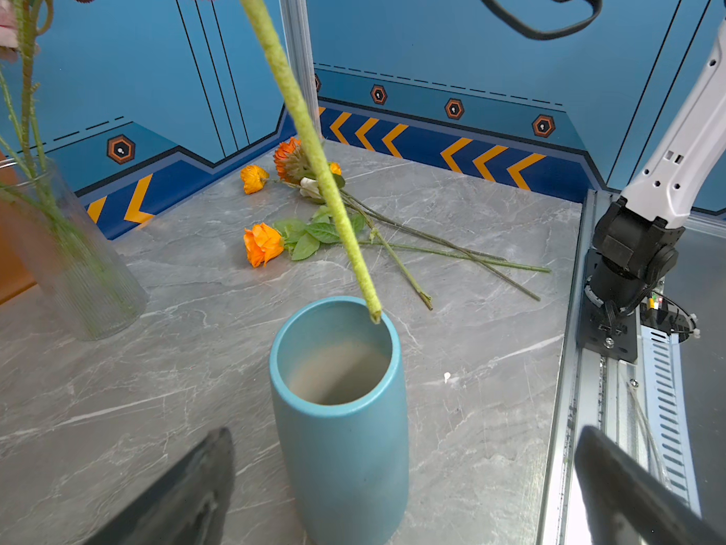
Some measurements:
(1) How far is the blue vase in front of your fingers, counting only the direction they point? In inches, please.
Solution: 2.2 inches
(2) Side offset from my fingertips to the blue vase? In inches, please.
Solution: left 1.2 inches
